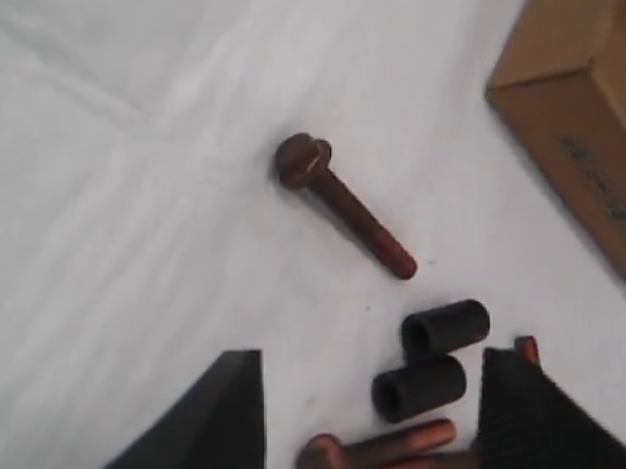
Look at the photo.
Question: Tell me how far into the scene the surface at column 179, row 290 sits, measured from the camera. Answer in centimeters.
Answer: ~22 centimeters.

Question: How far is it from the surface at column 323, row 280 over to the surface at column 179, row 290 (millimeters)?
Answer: ~54 millimeters.

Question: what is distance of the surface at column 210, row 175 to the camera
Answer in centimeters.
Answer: ~23 centimeters.

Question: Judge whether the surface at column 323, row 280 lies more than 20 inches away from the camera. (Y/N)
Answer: N.

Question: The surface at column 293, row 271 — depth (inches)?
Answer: ~10 inches.

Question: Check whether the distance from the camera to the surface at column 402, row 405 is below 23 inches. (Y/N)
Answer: Y.

